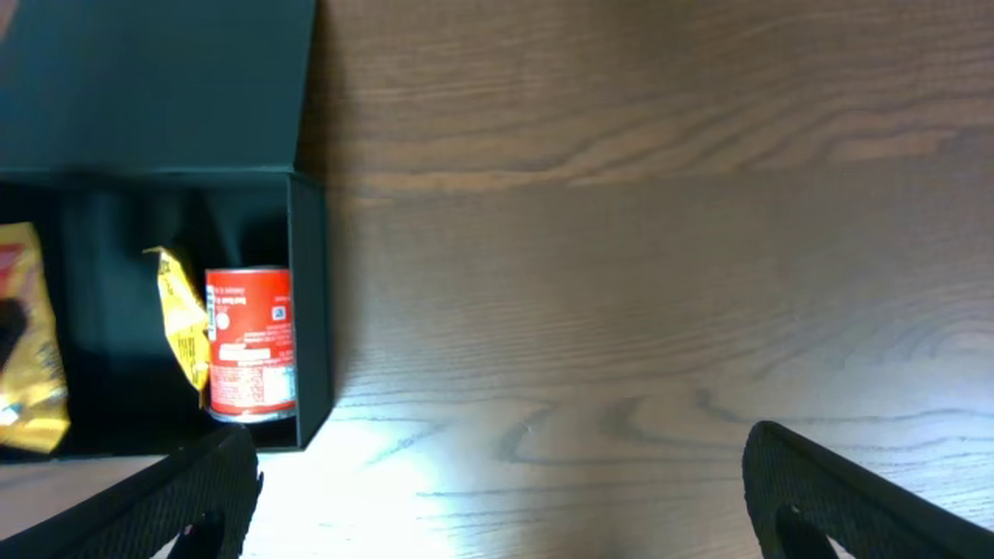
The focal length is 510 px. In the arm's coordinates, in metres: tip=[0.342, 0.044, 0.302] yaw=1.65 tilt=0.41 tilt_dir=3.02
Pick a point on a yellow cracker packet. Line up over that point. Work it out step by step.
Yellow cracker packet: pixel (33, 374)
Going straight down, the gripper lands at: (461, 309)
Gap right in the picture ≈ -0.230 m
Gap up in the picture ≈ -0.024 m
Picture right, in the arm's axes = (cos(yaw), sin(yaw)) = (cos(1.65), sin(1.65)) = (-0.079, 0.997)
Picture up, in the arm's axes = (-sin(yaw), cos(yaw)) = (-0.997, -0.079)
Move = gap right × picture right + gap up × picture up = -0.230 × (-0.079, 0.997) + (-0.024) × (-0.997, -0.079) = (0.042, -0.227) m
New position = tip + move = (0.342, 0.044) + (0.042, -0.227) = (0.384, -0.183) m
Length of the move = √(0.042² + (-0.227)²) = 0.231 m
Lined up to begin with (within 0.02 m)? 0.231 ≥ 0.02, so no
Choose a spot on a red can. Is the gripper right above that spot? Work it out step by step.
Red can: pixel (250, 309)
Going straight down, the gripper lands at: (461, 309)
Gap right in the picture ≈ -0.138 m
Gap up in the picture ≈ 0.006 m
Picture right, in the arm's axes = (cos(yaw), sin(yaw)) = (cos(1.65), sin(1.65)) = (-0.079, 0.997)
Picture up, in the arm's axes = (-sin(yaw), cos(yaw)) = (-0.997, -0.079)
Move = gap right × picture right + gap up × picture up = -0.138 × (-0.079, 0.997) + 0.006 × (-0.997, -0.079) = (0.005, -0.138) m
New position = tip + move = (0.342, 0.044) + (0.005, -0.138) = (0.347, -0.094) m
Length of the move = √(0.005² + (-0.138)²) = 0.138 m
Lined up (within 0.02 m)? 0.138 ≥ 0.02, so no
